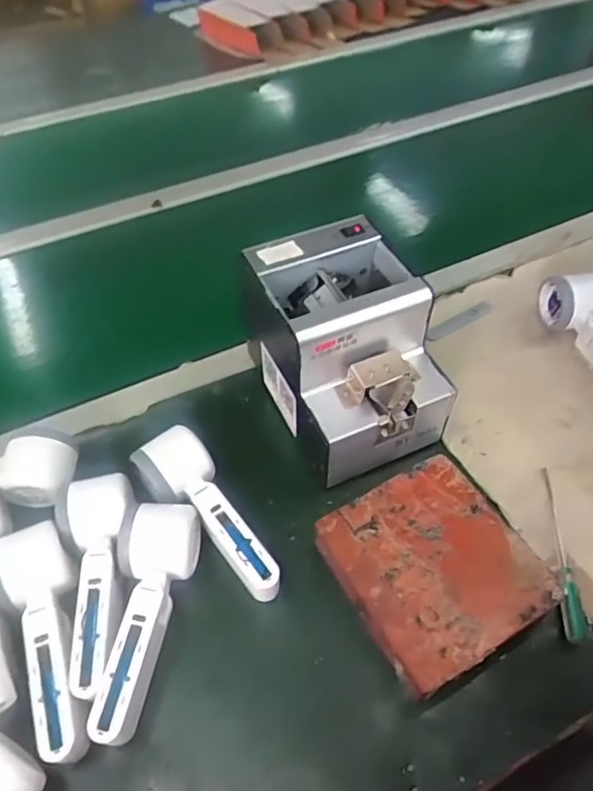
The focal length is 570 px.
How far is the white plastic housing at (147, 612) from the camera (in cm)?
42.4
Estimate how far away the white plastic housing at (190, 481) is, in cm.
46.8
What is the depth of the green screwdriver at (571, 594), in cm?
47.1
